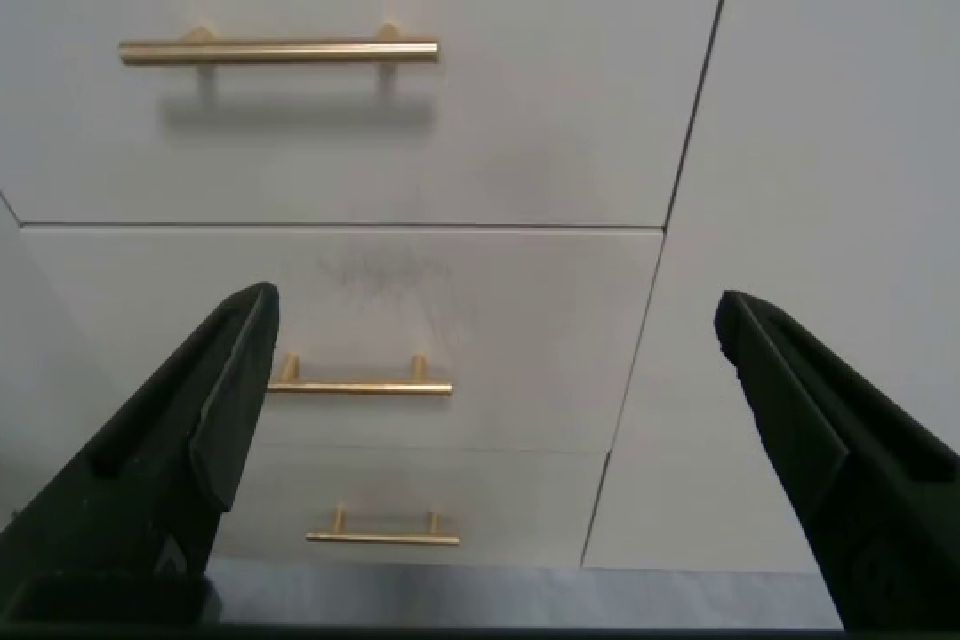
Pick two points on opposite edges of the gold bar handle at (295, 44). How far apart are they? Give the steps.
Physical size ≈ 13.4 cm
Edges: (119, 46), (438, 44)
Apparent size = √((438 − 119)² + (46 − 44)²) = 319 px
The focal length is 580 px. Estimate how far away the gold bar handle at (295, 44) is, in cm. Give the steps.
Depth = focal length × physical size ÷ apparent size = 580 × 13.4 ÷ 319 = 24.4 cm
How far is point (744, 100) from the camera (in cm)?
27.6
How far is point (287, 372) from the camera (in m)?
0.41
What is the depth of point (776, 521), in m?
0.58
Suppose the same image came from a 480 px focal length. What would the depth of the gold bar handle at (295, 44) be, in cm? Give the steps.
Depth = focal length × physical size ÷ apparent size = 480 × 13.4 ÷ 319 = 20.2 cm
